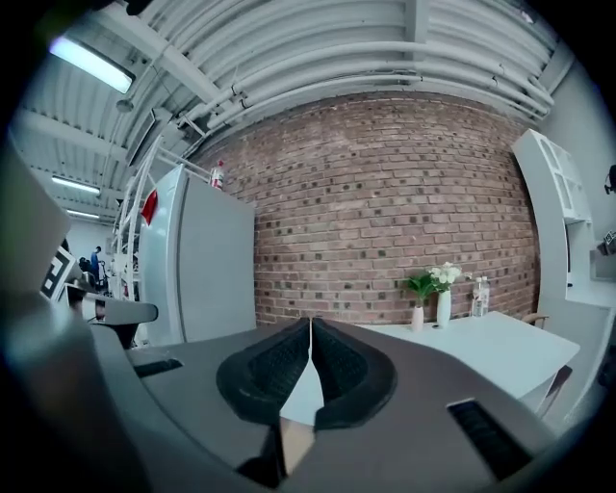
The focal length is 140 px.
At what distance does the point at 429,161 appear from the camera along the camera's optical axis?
2.277 feet

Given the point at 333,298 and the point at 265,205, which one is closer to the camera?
the point at 333,298

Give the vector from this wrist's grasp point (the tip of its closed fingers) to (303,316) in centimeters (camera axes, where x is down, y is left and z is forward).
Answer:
(38.4, 3.9, 74.0)

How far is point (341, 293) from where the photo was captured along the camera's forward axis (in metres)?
0.796

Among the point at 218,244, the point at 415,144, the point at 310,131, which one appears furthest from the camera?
the point at 310,131

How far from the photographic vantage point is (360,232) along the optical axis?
795 millimetres

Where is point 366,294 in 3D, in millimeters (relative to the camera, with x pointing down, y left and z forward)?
(268, -305, 755)

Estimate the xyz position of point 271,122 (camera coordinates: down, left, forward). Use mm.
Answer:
(-1158, 369, 1097)

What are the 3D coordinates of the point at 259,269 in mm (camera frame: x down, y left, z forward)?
(161, 359, 968)

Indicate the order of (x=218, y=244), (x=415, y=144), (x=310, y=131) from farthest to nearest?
(x=310, y=131)
(x=415, y=144)
(x=218, y=244)

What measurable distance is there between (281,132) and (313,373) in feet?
5.135

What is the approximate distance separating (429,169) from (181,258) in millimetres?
1368

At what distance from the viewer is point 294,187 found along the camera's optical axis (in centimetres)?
94.7

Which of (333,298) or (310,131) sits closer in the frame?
(333,298)

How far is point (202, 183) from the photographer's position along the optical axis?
54.4 centimetres

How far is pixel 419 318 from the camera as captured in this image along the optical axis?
0.558 meters

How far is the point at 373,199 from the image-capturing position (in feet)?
2.583

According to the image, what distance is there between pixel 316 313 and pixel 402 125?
4.653 feet

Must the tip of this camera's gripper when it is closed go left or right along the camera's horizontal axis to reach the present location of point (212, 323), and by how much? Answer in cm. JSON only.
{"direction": "left", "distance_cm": 45.2}

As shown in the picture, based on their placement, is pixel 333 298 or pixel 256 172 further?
pixel 256 172

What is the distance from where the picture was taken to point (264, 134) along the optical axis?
1.103 metres

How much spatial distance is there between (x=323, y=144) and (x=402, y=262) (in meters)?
0.933

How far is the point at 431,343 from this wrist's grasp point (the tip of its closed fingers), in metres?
0.716

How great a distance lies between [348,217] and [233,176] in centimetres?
108.1

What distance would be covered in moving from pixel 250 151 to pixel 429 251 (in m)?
1.560

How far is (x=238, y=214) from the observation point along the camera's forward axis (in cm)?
78.7

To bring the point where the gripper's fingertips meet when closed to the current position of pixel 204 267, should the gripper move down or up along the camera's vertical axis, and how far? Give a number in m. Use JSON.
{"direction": "down", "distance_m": 0.042}
